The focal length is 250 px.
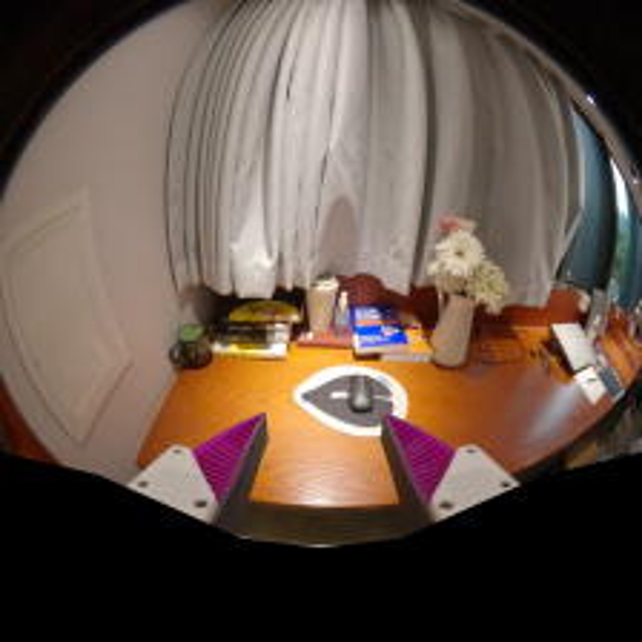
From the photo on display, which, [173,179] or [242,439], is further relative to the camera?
[173,179]

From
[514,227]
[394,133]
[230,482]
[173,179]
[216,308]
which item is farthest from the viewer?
[216,308]

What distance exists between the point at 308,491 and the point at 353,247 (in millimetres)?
588

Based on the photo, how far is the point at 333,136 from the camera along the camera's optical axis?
425mm

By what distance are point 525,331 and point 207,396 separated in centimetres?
119.4

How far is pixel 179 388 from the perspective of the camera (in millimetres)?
559

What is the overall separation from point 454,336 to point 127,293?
2.615 ft

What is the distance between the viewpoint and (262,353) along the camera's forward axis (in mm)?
659

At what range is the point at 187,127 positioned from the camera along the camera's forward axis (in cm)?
40.7

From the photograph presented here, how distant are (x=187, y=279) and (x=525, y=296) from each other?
3.444 feet

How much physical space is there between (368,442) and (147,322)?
55.3cm

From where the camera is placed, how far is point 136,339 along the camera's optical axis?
0.431 meters

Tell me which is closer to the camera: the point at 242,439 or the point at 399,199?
the point at 242,439

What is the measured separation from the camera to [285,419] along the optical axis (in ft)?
1.675

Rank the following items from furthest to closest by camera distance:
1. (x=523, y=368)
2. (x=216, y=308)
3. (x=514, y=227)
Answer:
(x=216, y=308) → (x=523, y=368) → (x=514, y=227)

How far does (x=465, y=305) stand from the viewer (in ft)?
1.852

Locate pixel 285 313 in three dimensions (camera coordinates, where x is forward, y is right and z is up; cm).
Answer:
(69.6, -10.2, 1.8)

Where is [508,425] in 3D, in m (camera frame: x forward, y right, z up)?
(0.453, 0.473, -0.267)

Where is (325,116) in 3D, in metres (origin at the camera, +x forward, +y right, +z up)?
(0.404, 0.008, 0.440)

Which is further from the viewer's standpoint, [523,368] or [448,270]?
[523,368]

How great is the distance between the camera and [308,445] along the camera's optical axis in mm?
460

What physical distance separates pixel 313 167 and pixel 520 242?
610mm

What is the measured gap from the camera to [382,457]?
43.4 centimetres
